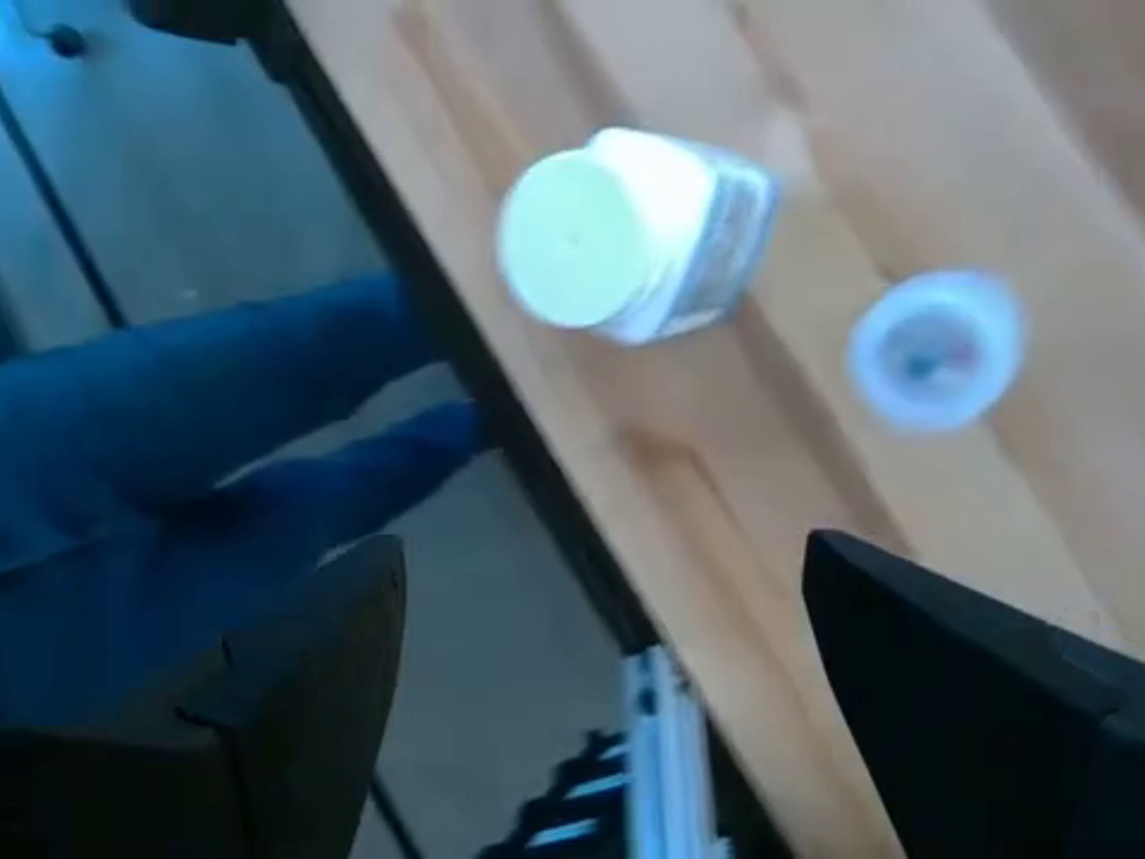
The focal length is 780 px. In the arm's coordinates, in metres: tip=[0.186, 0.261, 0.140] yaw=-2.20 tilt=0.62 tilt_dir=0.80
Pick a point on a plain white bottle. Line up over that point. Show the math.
Plain white bottle: at (640, 213)
Where the gripper would land: (878, 379)
Offset right in the image: about -0.033 m
Offset up in the image: about 0.047 m
Image right, in the arm's axes = (cos(yaw), sin(yaw)) = (cos(-2.20), sin(-2.20)) = (-0.589, -0.808)
Image up, in the arm's axes = (-sin(yaw), cos(yaw)) = (0.808, -0.589)
Move = offset right * image right + offset up * image up = -0.033 * (-0.589, -0.808) + 0.047 * (0.808, -0.589) = (0.057, -0.001) m
Goal = tip + move = (0.186, 0.261) + (0.057, -0.001) = (0.243, 0.260) m
Length of the move = sqrt(0.057^2 + (-0.001)^2) = 0.057 m
Lined up before the move (within 0.02 m)? 0.057 >= 0.02, so no
